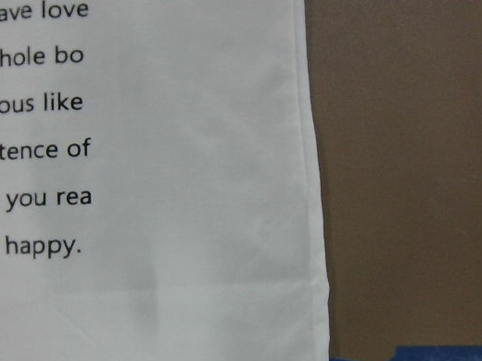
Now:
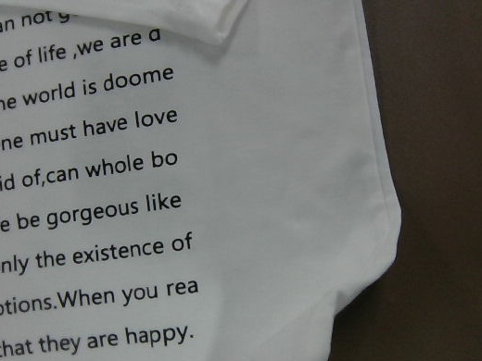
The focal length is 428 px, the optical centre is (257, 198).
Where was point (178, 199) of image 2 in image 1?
[79, 101]
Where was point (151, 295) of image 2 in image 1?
[39, 203]
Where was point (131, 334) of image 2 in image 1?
[11, 243]
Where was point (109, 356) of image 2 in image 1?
out of view
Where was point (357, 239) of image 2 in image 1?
[267, 161]
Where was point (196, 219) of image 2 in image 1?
[96, 125]
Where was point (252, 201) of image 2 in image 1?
[160, 110]
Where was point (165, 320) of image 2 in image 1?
[51, 231]
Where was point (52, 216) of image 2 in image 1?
out of view
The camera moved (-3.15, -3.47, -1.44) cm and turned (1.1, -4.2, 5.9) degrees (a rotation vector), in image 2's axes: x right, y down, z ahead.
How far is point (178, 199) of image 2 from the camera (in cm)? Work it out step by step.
Same point in image 1: (79, 101)
Lens distortion: small
Without the rotation = (79, 101) rotated by (-1.1, 4.2, -5.9) degrees = (107, 129)
Disparity in x = 107 - 178 = -71 px
Pixels from centre = 107 - 257 = -150 px
Depth = (focal length * move right - pixels from centre * move ahead) / disparity = (428 * (-3.15) - (-150) * (-1.44)) / (-71) = (-1348.2 - 216) / (-71) = -1564.2 / (-71) = 22.0 cm
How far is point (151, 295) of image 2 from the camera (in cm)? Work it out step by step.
Same point in image 1: (39, 203)
Lens distortion: small
Without the rotation = (39, 203) rotated by (-1.1, 4.2, -5.9) degrees = (79, 231)
Disparity in x = 79 - 151 = -72 px
Pixels from centre = 79 - 257 = -178 px
Depth = (focal length * move right - pixels from centre * move ahead) / disparity = (428 * (-3.15) - (-178) * (-1.44)) / (-72) = (-1348.2 - 256.32) / (-72) = -1604.52 / (-72) = 22.3 cm
